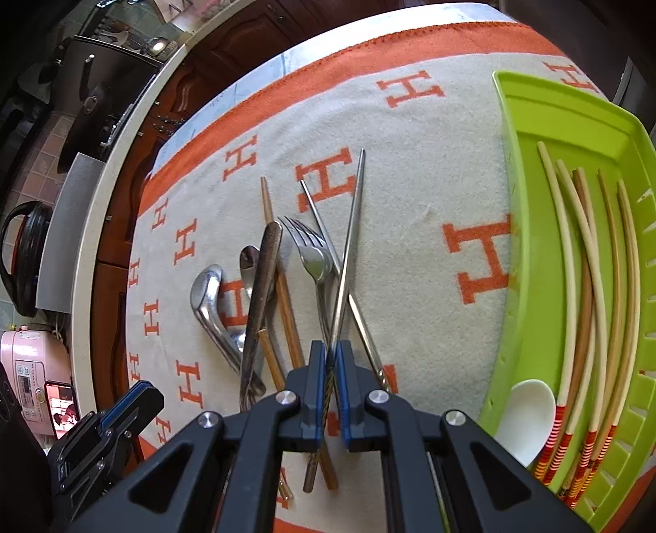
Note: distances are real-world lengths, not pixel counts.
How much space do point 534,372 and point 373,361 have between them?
9.0 cm

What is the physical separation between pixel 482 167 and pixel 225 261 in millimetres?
205

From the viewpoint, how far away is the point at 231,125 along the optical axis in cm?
24.9

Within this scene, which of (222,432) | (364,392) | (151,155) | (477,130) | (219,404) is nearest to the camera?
(222,432)

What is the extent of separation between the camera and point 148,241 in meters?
0.30

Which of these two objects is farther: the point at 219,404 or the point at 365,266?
the point at 219,404

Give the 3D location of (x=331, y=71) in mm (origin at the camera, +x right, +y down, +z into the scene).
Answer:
(3, -217, 190)

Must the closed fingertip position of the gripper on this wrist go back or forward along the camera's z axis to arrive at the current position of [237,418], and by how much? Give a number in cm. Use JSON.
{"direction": "back", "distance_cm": 5.9}

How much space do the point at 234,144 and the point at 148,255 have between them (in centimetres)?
20.2

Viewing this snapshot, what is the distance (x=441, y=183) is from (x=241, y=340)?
0.560 feet

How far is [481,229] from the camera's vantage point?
116 mm

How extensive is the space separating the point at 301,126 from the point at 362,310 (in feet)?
0.55

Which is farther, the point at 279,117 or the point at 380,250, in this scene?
the point at 279,117

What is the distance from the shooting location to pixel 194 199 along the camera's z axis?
248mm

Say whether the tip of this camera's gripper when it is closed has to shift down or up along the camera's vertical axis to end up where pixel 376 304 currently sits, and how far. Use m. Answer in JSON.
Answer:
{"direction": "up", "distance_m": 0.024}

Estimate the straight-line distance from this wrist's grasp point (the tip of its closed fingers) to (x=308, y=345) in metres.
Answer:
0.03

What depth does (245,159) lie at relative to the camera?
216mm

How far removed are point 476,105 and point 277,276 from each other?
7.56 inches

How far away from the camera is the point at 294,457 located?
14.4 centimetres

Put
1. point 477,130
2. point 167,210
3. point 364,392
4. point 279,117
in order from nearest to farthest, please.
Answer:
point 364,392, point 477,130, point 279,117, point 167,210

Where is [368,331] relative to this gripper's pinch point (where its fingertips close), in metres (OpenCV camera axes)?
(0.021, -0.010, 0.007)

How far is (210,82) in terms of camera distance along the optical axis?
23.96 inches

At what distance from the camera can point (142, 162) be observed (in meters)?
0.42

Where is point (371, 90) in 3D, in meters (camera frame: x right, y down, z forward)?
(0.036, -0.163, 0.164)

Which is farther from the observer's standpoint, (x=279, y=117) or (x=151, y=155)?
(x=151, y=155)

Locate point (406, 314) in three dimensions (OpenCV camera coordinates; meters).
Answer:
(0.042, 0.017, 0.129)

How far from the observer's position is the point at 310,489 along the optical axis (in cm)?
13.0
